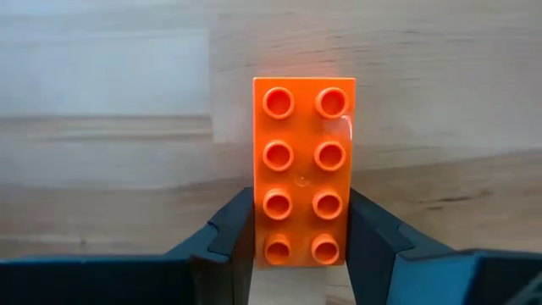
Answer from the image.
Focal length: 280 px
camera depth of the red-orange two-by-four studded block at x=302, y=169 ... 3in
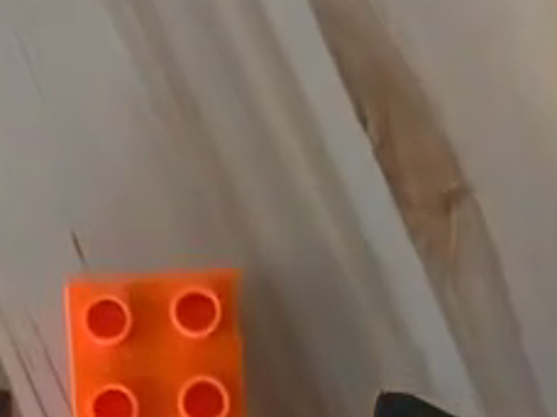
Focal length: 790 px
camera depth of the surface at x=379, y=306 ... 6in
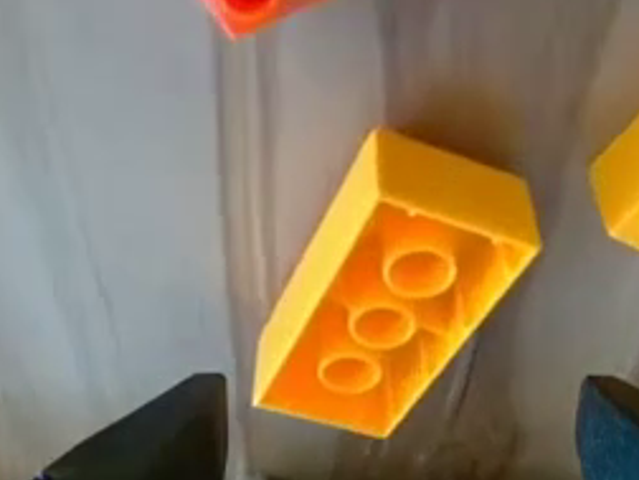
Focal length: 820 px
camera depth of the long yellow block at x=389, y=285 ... 6in
